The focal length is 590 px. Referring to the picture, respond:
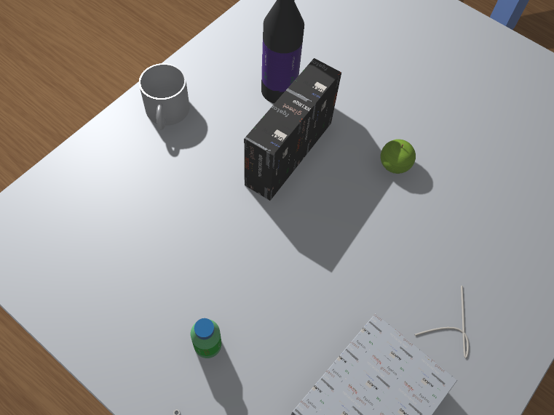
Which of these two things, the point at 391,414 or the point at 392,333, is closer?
the point at 391,414

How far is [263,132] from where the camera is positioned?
99.4 centimetres

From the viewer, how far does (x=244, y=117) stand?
47.29 inches

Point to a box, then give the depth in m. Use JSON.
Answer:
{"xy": [376, 383], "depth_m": 0.891}

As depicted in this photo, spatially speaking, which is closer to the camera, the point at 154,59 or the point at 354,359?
the point at 354,359

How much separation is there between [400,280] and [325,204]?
199mm

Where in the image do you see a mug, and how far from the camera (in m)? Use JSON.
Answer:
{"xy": [164, 87], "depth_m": 1.211}

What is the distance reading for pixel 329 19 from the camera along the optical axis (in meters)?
1.344

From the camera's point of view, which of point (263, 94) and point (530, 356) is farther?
point (263, 94)

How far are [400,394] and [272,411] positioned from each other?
202 mm

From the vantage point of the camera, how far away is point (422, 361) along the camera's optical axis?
2.986 feet

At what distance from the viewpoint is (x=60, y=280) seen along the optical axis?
1.016m

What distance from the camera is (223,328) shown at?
3.241 ft

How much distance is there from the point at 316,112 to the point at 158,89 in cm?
35.7

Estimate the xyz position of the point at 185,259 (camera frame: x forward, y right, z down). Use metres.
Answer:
(1.045, -0.164, 0.092)

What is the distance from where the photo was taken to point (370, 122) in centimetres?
120.9

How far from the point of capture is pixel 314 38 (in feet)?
4.310

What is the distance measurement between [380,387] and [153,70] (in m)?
0.727

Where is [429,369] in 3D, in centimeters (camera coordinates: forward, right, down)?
(90.5, 23.5, 25.0)
